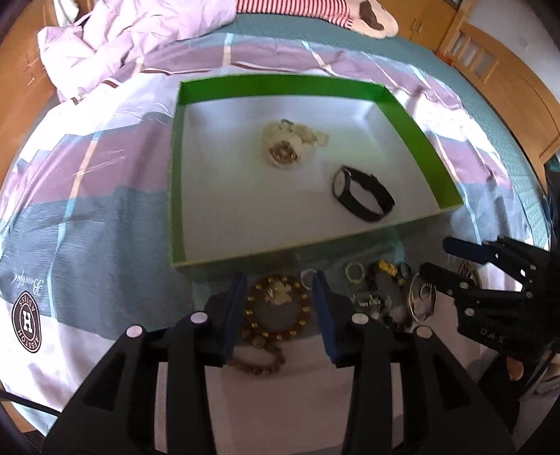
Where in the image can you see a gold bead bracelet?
[276, 309]

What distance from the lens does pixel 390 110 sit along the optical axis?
0.804ft

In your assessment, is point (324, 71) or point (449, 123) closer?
point (324, 71)

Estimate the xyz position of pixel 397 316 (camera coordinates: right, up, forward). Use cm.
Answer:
(12.1, -9.3, 19.1)

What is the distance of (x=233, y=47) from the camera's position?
362 millimetres

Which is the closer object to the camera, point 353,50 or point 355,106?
point 355,106

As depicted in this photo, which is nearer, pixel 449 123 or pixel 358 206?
pixel 358 206

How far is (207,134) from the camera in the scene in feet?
0.801

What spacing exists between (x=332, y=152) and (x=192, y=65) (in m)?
0.323

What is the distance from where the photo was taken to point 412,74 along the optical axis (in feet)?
1.526

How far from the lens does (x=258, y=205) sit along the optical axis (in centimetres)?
21.8

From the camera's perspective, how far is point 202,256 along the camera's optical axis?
188 mm

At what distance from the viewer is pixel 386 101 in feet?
0.813

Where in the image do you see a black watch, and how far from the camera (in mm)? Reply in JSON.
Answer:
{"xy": [362, 192], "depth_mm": 243}

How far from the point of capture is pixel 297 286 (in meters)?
0.191

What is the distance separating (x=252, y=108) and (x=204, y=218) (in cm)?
15.1

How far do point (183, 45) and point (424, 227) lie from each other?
57.8cm

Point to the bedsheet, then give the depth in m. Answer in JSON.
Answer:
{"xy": [99, 216], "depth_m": 0.183}

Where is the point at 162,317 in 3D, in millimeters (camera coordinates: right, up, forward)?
(-102, -80, 162)

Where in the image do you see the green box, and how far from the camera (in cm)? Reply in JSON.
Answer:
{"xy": [278, 87], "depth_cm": 22.5}

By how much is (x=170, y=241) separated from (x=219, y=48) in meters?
0.475
